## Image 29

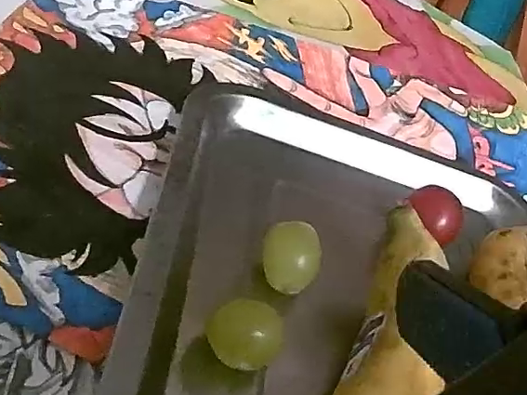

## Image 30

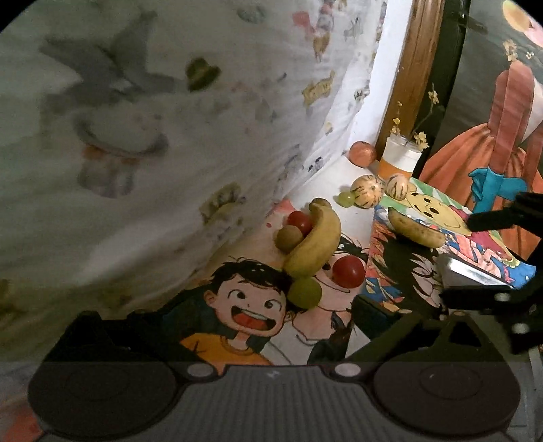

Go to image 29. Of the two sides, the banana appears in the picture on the right.
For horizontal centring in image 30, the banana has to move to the left.
